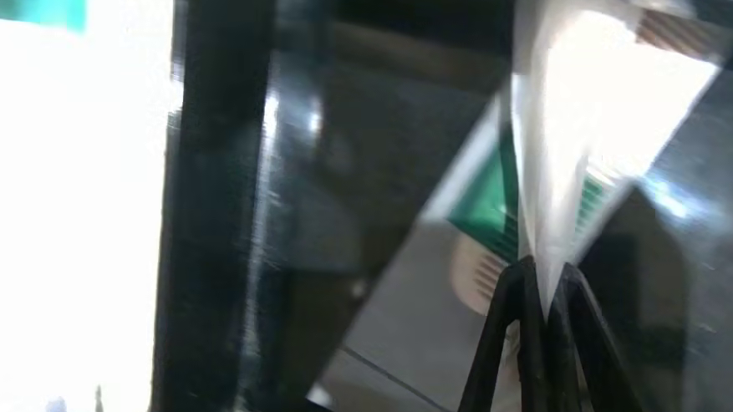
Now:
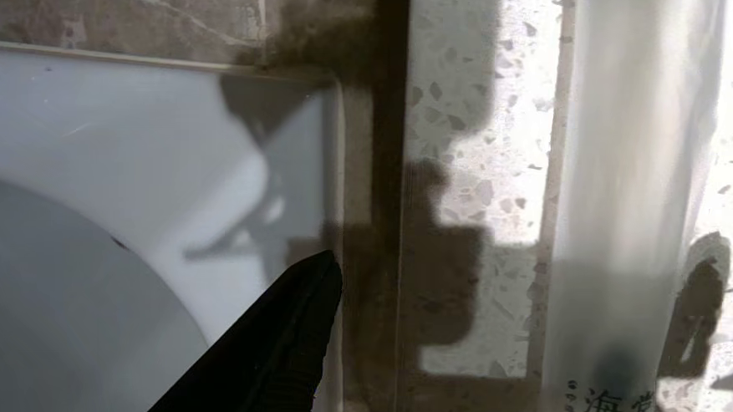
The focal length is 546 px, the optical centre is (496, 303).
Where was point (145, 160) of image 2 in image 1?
out of view
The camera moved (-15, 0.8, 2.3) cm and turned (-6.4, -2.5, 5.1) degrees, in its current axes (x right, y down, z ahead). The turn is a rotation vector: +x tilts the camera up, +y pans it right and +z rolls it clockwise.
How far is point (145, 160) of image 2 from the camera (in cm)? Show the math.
Match in image 1: out of view, so can't triangulate
Depth by eye ~ 35.1 cm
